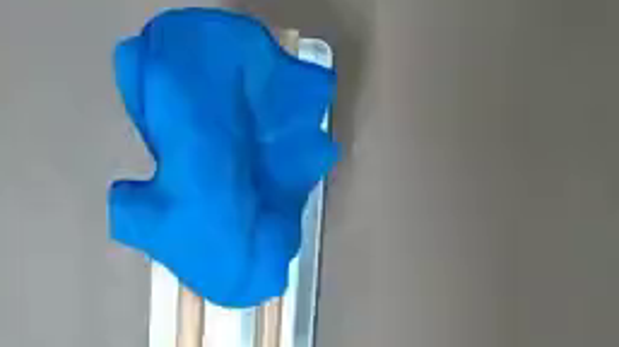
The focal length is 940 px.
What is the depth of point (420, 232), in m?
0.606
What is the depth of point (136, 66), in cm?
41.6
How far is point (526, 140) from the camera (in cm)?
59.7
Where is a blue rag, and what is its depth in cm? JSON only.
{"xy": [227, 109], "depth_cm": 42.6}
